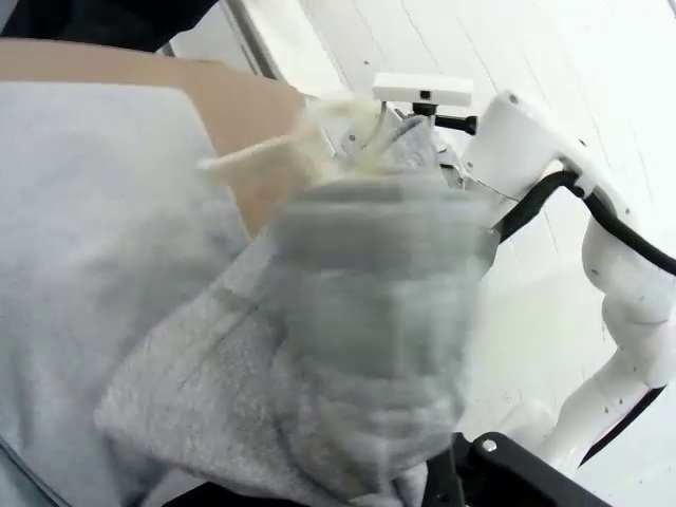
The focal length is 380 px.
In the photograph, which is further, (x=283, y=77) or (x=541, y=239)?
(x=541, y=239)

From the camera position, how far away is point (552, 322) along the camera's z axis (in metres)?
1.68

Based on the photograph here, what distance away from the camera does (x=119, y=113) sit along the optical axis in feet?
0.86

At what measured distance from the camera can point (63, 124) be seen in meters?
0.21

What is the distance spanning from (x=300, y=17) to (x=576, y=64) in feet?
3.93

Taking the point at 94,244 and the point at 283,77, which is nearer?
the point at 94,244

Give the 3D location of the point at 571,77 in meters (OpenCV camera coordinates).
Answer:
(1.028, -0.793, 1.318)

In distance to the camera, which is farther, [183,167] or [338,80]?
[338,80]

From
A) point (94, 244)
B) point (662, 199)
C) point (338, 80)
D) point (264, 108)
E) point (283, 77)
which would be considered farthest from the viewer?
point (662, 199)

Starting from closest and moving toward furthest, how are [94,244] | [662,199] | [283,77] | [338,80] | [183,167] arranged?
[94,244] → [183,167] → [283,77] → [338,80] → [662,199]

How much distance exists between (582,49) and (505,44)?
36.8 centimetres

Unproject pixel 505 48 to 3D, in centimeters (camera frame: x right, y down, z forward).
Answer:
(73.0, -91.4, 137.1)

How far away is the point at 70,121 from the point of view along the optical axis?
21.4 centimetres

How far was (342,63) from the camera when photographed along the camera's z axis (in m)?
1.51

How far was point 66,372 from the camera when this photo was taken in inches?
6.35

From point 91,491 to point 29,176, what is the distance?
0.604 feet

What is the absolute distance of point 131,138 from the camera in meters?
0.27

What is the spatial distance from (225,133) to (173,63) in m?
0.10

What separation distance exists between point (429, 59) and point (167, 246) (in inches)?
60.76

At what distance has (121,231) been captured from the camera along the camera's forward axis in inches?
9.19

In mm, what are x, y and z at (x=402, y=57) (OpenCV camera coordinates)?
(281, -860, 1464)

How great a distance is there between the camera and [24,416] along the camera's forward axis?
12.9 centimetres

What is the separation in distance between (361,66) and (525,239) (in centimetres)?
107.3
